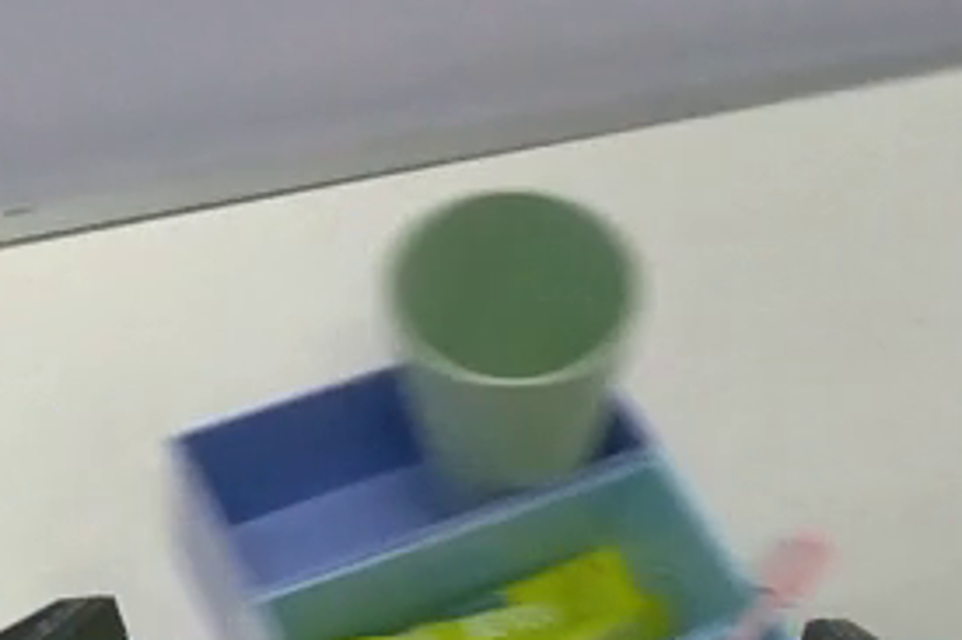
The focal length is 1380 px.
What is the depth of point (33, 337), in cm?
59.9
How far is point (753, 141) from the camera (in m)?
0.763
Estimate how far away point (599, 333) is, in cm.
49.5
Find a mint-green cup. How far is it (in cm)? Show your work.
Position in the image: (512, 285)
Edges: (512, 190), (512, 487)
Span in the image = 487 − 190 = 297 px
Actual span ≈ 10.6 cm
Depth = focal length × actual span / span in the image = 1380 × 10.6 / 297 = 49.3 cm
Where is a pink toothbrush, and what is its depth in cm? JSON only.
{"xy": [792, 564], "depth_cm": 49.1}
